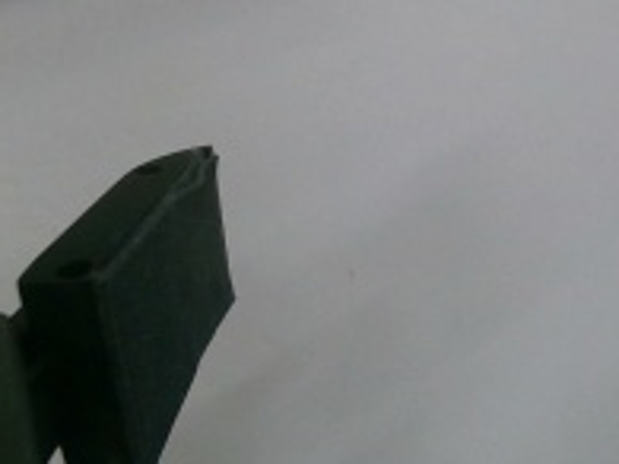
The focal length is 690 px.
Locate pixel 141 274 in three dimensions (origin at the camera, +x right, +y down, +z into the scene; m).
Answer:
(-0.019, 0.005, 0.081)

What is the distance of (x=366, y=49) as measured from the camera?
0.191 meters

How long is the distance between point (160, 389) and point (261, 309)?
0.071 m

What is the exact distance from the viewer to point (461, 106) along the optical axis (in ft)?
0.613

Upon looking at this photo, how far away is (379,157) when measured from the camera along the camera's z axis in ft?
0.579

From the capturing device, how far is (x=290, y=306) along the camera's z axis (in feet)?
0.514

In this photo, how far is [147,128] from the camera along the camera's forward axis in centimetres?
17.2

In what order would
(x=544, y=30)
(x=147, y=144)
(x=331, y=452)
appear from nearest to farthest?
(x=331, y=452) → (x=147, y=144) → (x=544, y=30)

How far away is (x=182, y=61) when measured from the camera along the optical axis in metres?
0.182

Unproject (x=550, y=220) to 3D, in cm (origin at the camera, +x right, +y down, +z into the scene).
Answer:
(6.3, -0.3, 17.4)

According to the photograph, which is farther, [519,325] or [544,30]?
[544,30]

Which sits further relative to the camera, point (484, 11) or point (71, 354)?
point (484, 11)

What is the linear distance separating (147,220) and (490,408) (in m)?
0.098

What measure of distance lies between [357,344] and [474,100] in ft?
0.259

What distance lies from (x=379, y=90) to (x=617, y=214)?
0.239ft

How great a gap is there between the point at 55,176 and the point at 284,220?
0.052 metres

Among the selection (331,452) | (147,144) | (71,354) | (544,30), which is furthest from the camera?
(544,30)

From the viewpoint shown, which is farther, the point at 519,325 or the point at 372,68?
the point at 372,68

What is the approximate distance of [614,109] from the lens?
193 mm

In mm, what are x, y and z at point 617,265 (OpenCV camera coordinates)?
(80, 9, 170)

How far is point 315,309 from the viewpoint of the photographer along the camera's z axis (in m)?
0.157

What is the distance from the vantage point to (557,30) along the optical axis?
204 mm

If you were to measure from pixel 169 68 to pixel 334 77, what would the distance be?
0.139 ft
